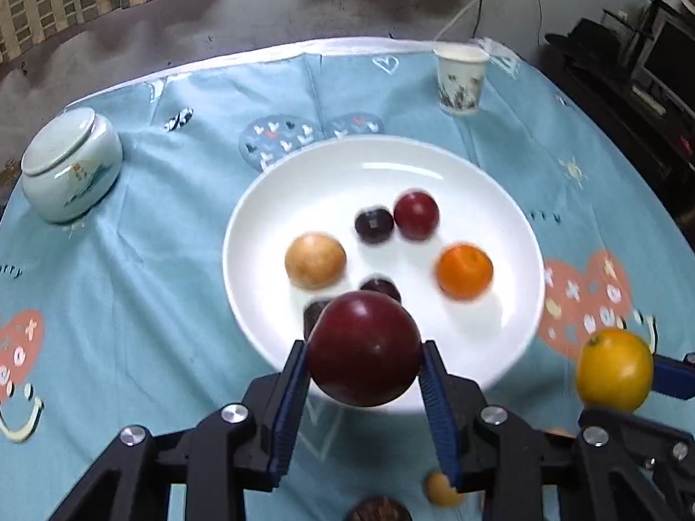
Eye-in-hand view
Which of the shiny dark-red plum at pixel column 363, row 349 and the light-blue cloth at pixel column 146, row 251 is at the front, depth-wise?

shiny dark-red plum

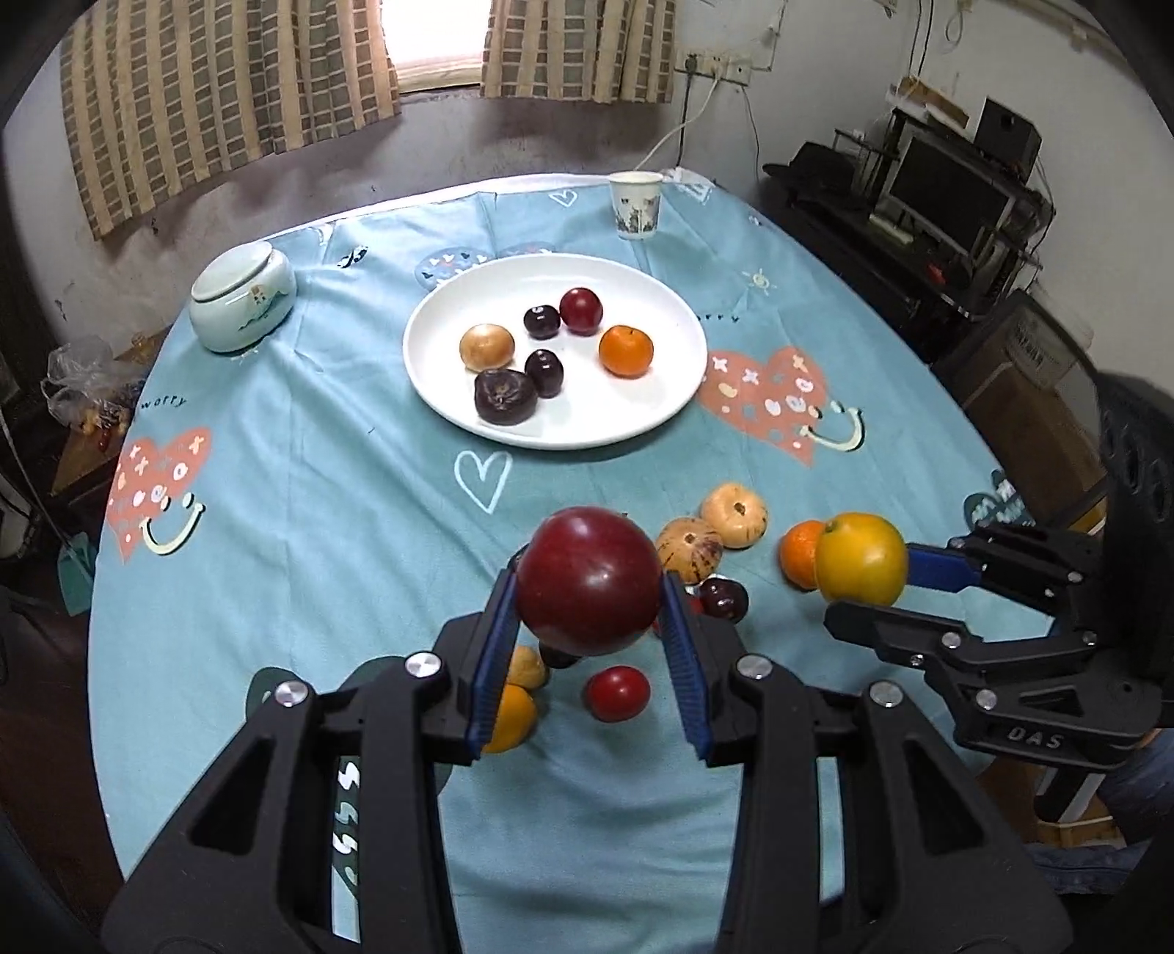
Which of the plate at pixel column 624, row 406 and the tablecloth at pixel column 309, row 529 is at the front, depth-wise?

tablecloth

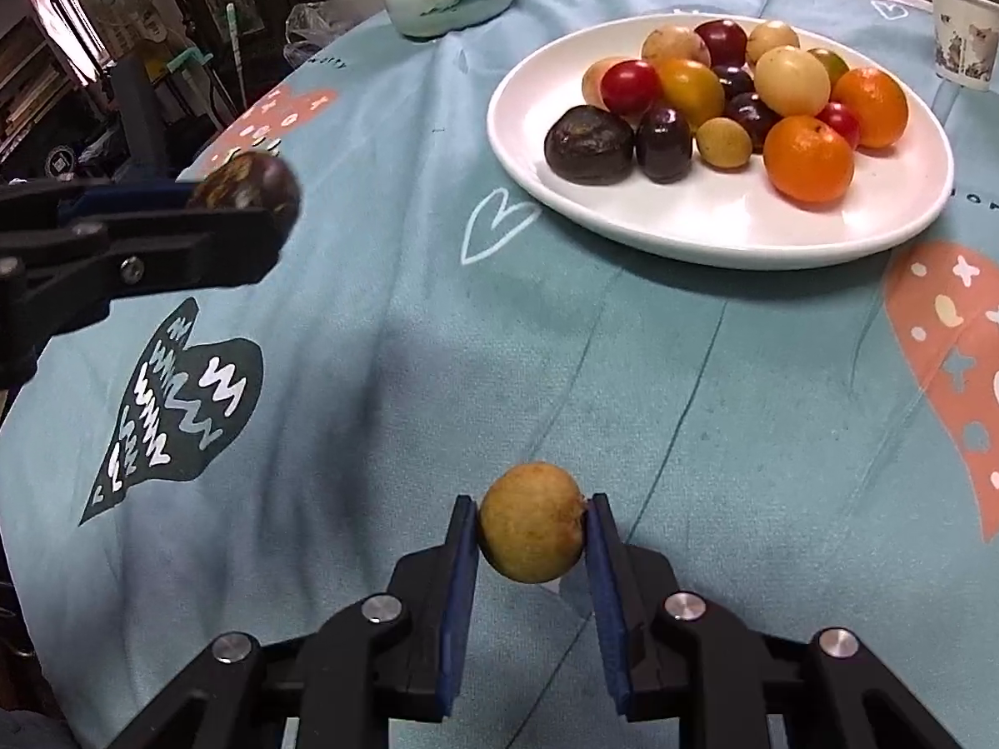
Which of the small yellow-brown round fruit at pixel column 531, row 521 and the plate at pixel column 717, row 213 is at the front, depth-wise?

small yellow-brown round fruit

